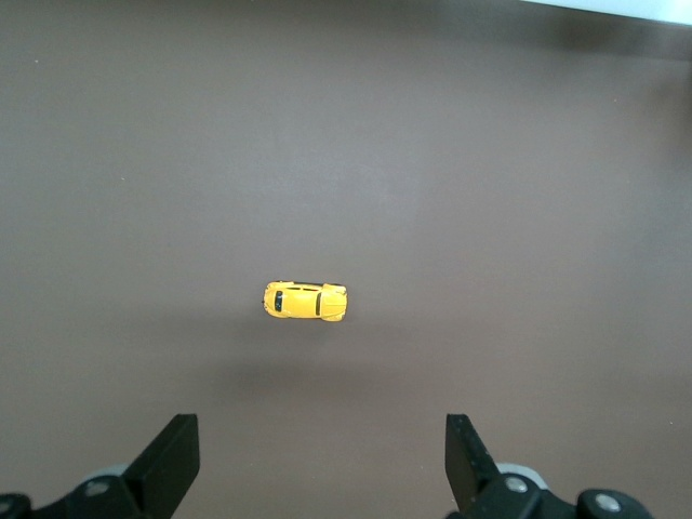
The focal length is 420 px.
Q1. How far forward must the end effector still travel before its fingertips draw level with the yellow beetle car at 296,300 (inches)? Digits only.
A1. 14.3

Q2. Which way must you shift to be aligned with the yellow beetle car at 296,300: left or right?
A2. left

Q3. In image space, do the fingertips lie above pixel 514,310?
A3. no

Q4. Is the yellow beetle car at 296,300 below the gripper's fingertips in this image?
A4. no

